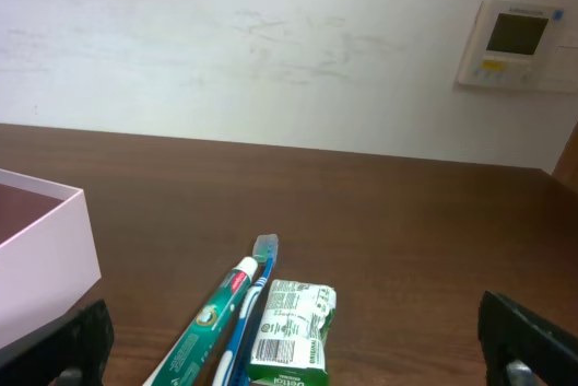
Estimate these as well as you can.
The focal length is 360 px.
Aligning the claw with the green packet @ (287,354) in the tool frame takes 4 mm to the right and 129 mm down.
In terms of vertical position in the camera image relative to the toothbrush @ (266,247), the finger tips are further down.
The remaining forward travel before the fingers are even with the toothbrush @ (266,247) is 233 mm.
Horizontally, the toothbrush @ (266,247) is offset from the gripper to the left.
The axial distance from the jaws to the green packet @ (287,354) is 98 mm.
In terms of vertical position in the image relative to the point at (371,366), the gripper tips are further up.
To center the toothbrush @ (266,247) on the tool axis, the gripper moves 17 mm to the left and 135 mm down.
